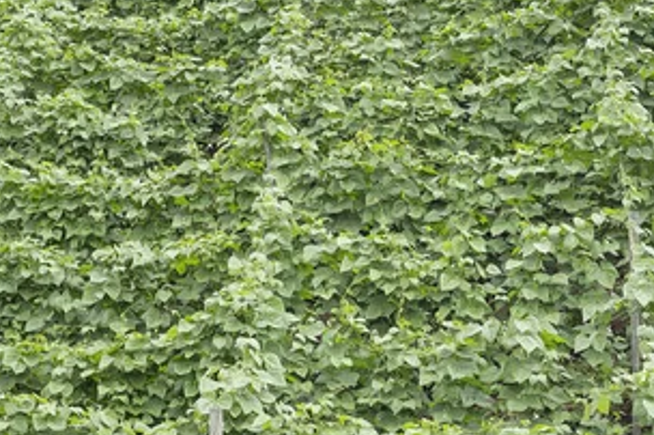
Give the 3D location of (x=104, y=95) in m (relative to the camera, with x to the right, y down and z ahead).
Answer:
(-1.89, -1.04, 10.09)

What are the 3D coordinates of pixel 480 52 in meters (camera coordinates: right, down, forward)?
(1.26, -1.35, 9.49)

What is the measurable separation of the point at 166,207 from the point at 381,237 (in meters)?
1.96

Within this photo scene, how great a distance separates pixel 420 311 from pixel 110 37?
5.10 metres

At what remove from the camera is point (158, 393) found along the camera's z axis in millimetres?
6754

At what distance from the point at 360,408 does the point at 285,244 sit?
119cm

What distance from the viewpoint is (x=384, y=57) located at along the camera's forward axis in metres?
9.67

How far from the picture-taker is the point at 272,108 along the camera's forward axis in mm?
8164

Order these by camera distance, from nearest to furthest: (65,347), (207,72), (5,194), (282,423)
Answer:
(282,423), (65,347), (5,194), (207,72)

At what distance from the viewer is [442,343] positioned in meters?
6.43

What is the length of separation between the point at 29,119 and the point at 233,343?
12.6 feet

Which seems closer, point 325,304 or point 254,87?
point 325,304

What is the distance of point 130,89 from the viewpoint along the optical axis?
10102mm

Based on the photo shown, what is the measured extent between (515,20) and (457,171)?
1884 mm

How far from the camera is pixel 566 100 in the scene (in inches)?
335

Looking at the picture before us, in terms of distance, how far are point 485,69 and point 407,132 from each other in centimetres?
104

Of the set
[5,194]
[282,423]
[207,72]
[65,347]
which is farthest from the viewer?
[207,72]

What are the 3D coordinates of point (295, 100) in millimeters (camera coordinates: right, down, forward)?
(-238, -906, 9027)

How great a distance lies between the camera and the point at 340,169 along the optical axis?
8.10 meters

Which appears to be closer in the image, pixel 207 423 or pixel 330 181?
pixel 207 423

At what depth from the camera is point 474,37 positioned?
9479mm

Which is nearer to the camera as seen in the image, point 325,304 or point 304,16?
point 325,304

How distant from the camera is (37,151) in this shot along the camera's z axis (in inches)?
370
